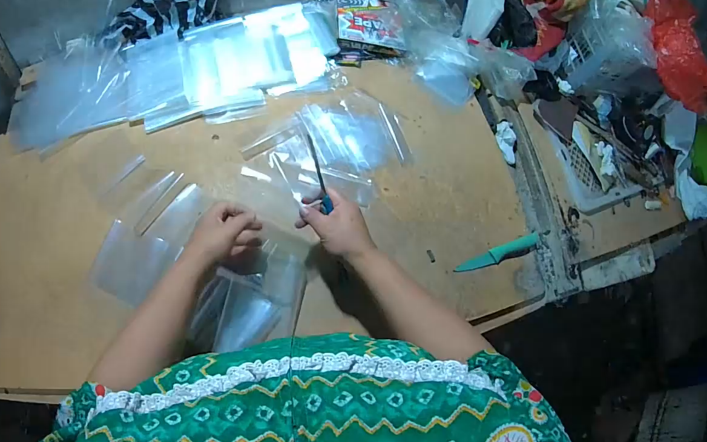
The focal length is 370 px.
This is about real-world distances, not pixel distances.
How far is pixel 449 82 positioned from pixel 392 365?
1.979 feet

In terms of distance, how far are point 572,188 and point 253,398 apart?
2.294 feet

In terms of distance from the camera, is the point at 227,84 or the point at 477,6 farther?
the point at 477,6

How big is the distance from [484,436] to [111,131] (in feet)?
2.228

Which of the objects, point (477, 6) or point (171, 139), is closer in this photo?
point (171, 139)

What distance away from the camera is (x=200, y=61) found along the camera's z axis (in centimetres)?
59.0

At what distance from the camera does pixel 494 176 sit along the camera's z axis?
0.662 m

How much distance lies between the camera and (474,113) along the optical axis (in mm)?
698

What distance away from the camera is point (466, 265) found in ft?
1.919

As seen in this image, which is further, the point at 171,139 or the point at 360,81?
the point at 360,81

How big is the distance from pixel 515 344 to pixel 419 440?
1.408 meters

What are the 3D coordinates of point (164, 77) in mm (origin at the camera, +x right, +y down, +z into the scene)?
(-333, -267, 580)

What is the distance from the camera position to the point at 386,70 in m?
0.688

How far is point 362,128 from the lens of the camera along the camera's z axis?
62.4 centimetres

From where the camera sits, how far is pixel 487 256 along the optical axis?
59.4 centimetres

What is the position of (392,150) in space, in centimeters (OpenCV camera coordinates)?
(6.8, -11.8, 62.5)

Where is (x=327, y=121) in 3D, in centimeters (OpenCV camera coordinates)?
(-3.9, -16.6, 61.3)

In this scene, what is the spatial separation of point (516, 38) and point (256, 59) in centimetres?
57.7

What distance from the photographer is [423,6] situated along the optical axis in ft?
2.437

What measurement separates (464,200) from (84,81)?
74.3 cm

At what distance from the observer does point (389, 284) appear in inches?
16.66
